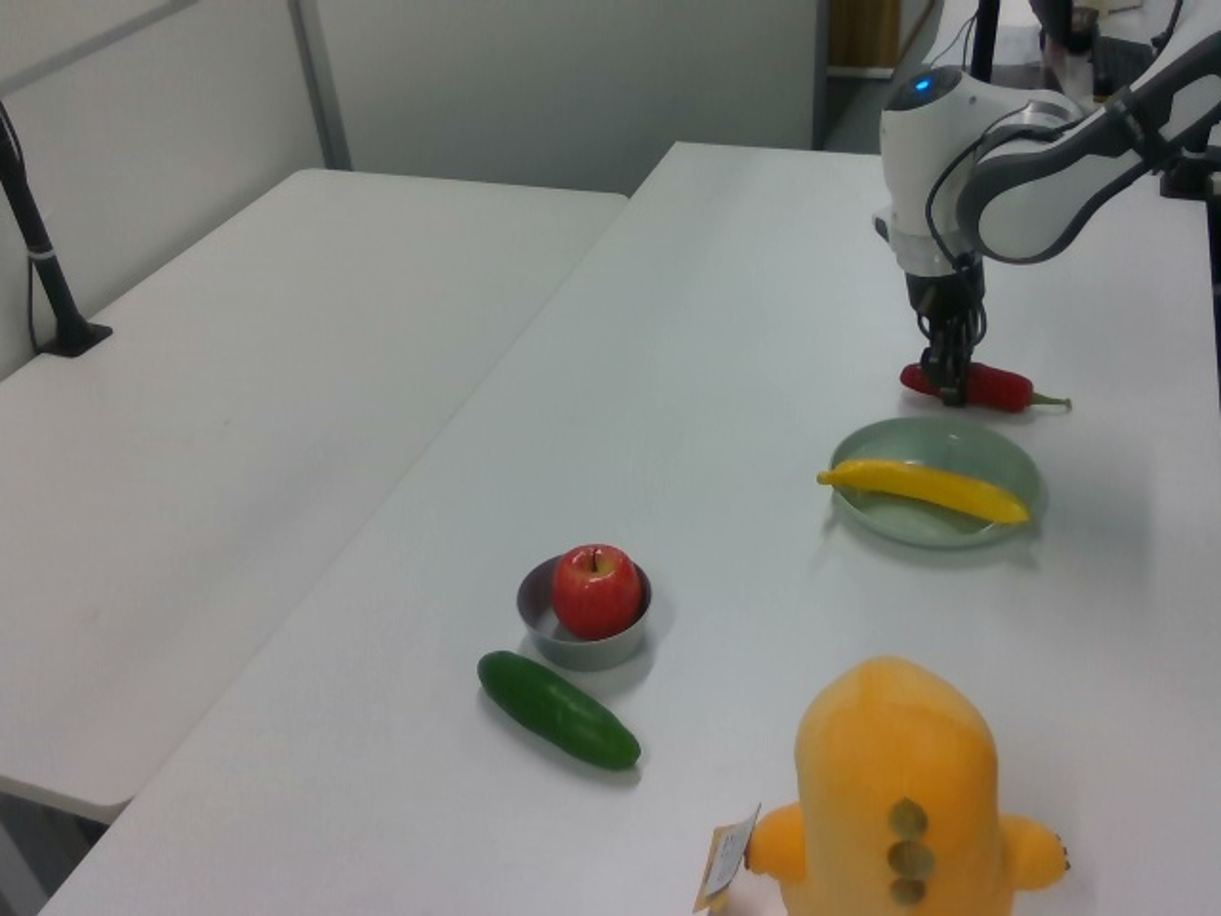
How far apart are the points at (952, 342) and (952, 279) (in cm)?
7.5
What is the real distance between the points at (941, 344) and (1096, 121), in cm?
30.2
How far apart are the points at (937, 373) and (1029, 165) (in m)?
0.28
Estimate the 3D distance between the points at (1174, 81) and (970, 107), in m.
0.18
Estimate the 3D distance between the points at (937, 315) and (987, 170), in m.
0.21
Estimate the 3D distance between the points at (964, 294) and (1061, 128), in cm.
19.4
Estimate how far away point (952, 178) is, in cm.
105.9
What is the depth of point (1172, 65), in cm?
88.2
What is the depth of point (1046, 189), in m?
0.95
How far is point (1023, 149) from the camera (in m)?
0.97
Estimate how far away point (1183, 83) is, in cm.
88.1
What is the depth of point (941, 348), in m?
1.18
